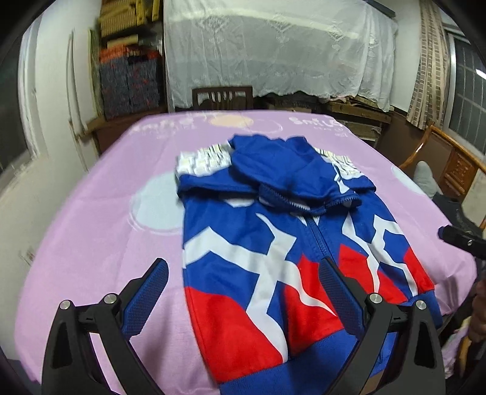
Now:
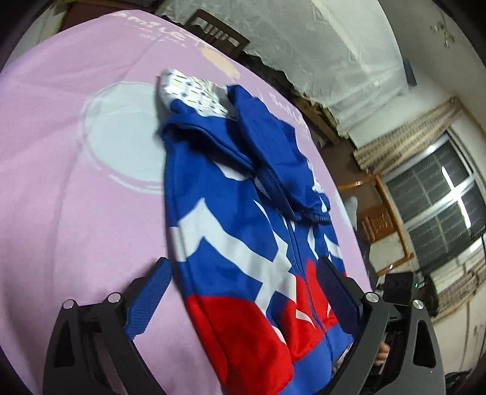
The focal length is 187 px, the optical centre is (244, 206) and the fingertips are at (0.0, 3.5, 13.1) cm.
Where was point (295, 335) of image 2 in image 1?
[303, 322]
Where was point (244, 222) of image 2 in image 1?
[247, 232]
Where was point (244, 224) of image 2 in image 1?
[245, 234]
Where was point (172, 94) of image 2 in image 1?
[181, 171]
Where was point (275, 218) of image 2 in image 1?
[285, 220]
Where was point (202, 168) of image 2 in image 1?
[209, 207]
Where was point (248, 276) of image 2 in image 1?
[248, 270]
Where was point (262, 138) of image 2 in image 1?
[259, 164]
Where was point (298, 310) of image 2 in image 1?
[310, 296]
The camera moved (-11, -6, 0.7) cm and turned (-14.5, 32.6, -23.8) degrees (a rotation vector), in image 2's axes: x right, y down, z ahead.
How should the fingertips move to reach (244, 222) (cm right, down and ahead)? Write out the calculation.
Same point in image 1: (247, 232)
Lens distortion: small
Corrected for the turn = (247, 232) rotated by (14.5, -32.6, 23.8) degrees = (129, 158)
Parallax in x = 129 - 244 = -115 px
Pixels from centre = 129 - 244 = -115 px
Depth = (focal length · move right - pixels from centre · move ahead) / parallax = (187 · (-11) - (-115) · 0.7) / (-115) = (-2057 - (-80.5)) / (-115) = -1976.5 / (-115) = 17.2 cm
Right of the camera = (x - centre x) · depth / focal length = (244 - 244) · 17.2 / 187 = 0.0 cm
Down from the camera = (y - centre y) · depth / focal length = (222 - 206) · 17.2 / 187 = 1.5 cm
From the fingertips = (right, down, depth) - fingertips = (0.0, 1.5, 17.2) - (0.0, 3.5, 13.1) = (0.0, -2.0, 4.1) cm
Would the fingertips close on that exact spot? no
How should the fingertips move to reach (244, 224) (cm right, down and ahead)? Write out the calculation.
Same point in image 1: (245, 234)
Lens distortion: small
Corrected for the turn = (245, 234) rotated by (14.5, -32.6, 23.8) degrees = (125, 159)
Parallax in x = 125 - 244 = -119 px
Pixels from centre = 125 - 244 = -119 px
Depth = (focal length · move right - pixels from centre · move ahead) / parallax = (187 · (-11) - (-119) · 0.7) / (-119) = (-2057 - (-83.3)) / (-119) = -1973.7 / (-119) = 16.6 cm
Right of the camera = (x - centre x) · depth / focal length = (244 - 244) · 16.6 / 187 = 0.0 cm
Down from the camera = (y - centre y) · depth / focal length = (224 - 206) · 16.6 / 187 = 1.6 cm
From the fingertips = (right, down, depth) - fingertips = (0.0, 1.6, 16.6) - (0.0, 3.5, 13.1) = (0.0, -1.9, 3.5) cm
Would the fingertips close on that exact spot? no
